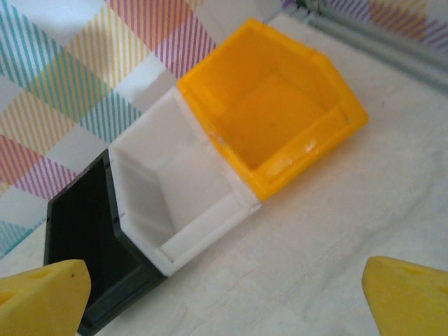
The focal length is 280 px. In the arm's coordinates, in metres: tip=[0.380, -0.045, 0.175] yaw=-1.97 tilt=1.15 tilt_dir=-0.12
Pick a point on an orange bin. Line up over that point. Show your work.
Orange bin: at (273, 119)
Where the gripper would land: (336, 320)
Gap right in the image ≈ -0.022 m
Gap up in the image ≈ 0.217 m
Image right, in the arm's axes = (cos(yaw), sin(yaw)) = (cos(-1.97), sin(-1.97)) = (-0.389, -0.921)
Image up, in the arm's axes = (-sin(yaw), cos(yaw)) = (0.921, -0.389)
Move = gap right × image right + gap up × image up = -0.022 × (-0.389, -0.921) + 0.217 × (0.921, -0.389) = (0.208, -0.064) m
Target = tip + move = (0.380, -0.045) + (0.208, -0.064) = (0.588, -0.109) m
Distance to move = √(0.208² + (-0.064)²) = 0.218 m
Lined up before moving (within 0.02 m)? 0.218 ≥ 0.02, so no
